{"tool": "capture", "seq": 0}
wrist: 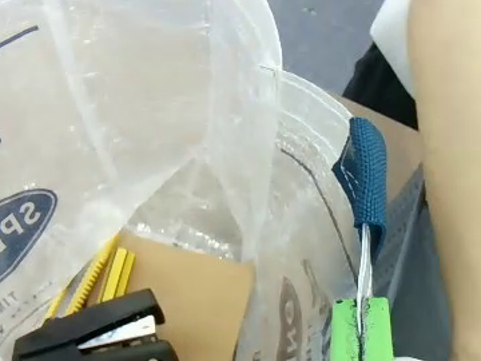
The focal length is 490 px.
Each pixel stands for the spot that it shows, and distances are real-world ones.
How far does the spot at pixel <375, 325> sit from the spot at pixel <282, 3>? The estimated distance from the spot at pixel <375, 325> to the spot at pixel <282, 3> is 1.92 metres.
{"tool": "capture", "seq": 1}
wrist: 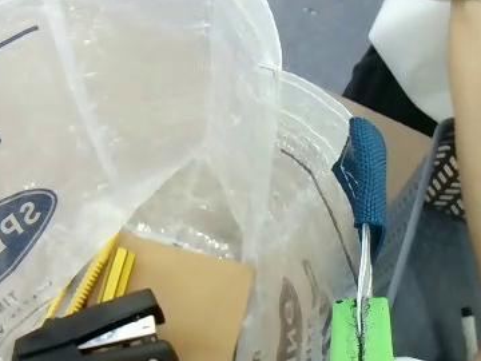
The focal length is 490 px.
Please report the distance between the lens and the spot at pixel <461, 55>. The spot at pixel <461, 55> lies at roughly 0.35 metres from the camera.
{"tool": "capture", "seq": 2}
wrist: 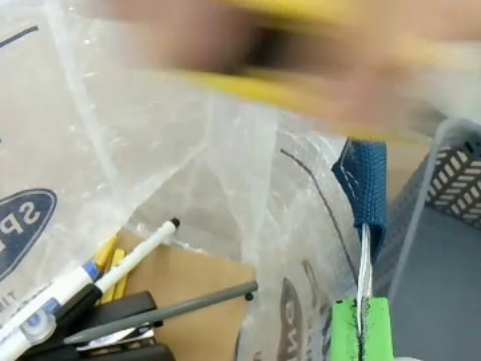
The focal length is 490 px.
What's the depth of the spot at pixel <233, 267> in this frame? The camera sees the spot at pixel <233, 267> at a depth of 0.40 metres.
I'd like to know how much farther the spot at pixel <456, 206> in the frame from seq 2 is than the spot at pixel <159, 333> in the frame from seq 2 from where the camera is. The spot at pixel <456, 206> in the frame from seq 2 is more remote from the camera than the spot at pixel <159, 333> in the frame from seq 2 by 0.10 metres.
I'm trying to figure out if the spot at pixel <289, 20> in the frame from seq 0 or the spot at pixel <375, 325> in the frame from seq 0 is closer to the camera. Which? Comparing how far the spot at pixel <289, 20> in the frame from seq 0 and the spot at pixel <375, 325> in the frame from seq 0 are from the camera, the nearer is the spot at pixel <375, 325> in the frame from seq 0.
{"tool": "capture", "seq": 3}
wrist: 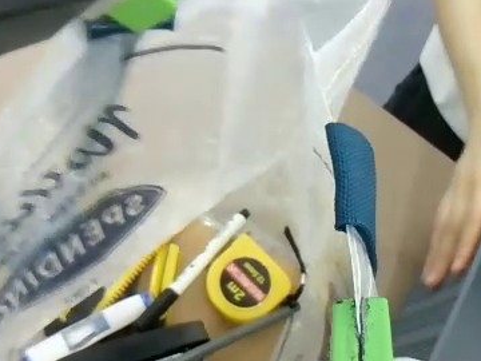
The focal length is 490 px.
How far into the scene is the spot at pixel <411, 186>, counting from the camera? From where the picture was taken, the spot at pixel <411, 186> is about 0.49 metres away.
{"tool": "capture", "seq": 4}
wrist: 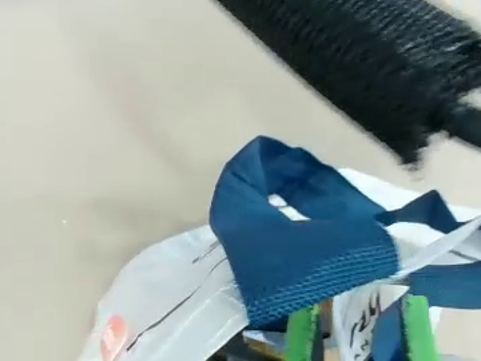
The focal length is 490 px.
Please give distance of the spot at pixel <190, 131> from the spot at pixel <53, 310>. The estimated distance from the spot at pixel <53, 310> to the spot at pixel <190, 131> is 0.19 metres.
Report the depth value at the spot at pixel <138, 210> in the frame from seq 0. The distance from the camera to the spot at pixel <138, 210> in the frame from seq 0 is 0.41 metres.
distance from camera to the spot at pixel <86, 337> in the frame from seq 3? The photo places the spot at pixel <86, 337> in the frame from seq 3 at a depth of 0.33 metres.
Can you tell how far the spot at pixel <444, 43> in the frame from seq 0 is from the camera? Seen from the camera, the spot at pixel <444, 43> in the frame from seq 0 lies at a depth of 0.29 metres.
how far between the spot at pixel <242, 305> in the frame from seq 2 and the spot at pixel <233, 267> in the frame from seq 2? The spot at pixel <242, 305> in the frame from seq 2 and the spot at pixel <233, 267> in the frame from seq 2 sit about 0.03 metres from each other.
